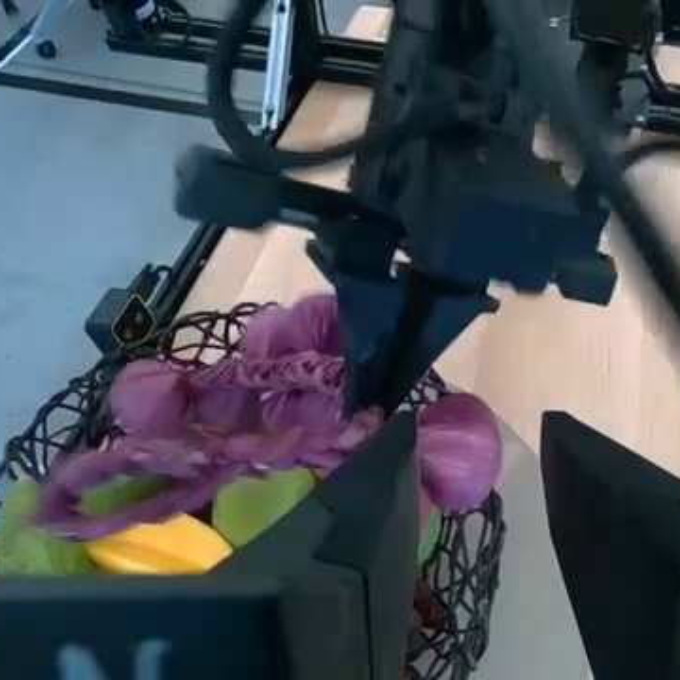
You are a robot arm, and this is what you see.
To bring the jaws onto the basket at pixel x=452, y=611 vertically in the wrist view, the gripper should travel 23.4 cm down.
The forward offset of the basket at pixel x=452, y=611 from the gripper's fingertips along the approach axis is 19.7 cm.
